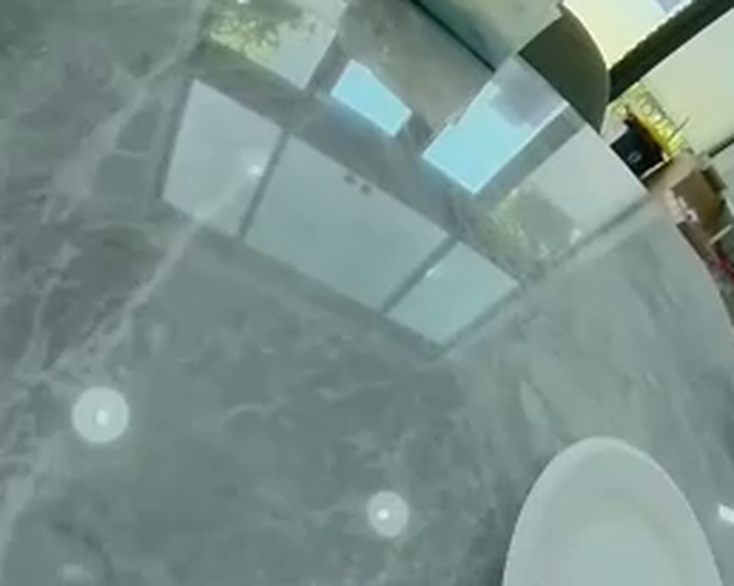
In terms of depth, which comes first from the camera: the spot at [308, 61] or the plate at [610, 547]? plate at [610, 547]
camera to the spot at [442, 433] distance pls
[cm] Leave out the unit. 12.0
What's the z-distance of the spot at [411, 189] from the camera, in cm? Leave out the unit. 18.5
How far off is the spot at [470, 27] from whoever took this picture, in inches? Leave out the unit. 13.1
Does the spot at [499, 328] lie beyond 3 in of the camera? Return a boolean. True
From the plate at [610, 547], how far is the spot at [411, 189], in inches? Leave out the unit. 6.5
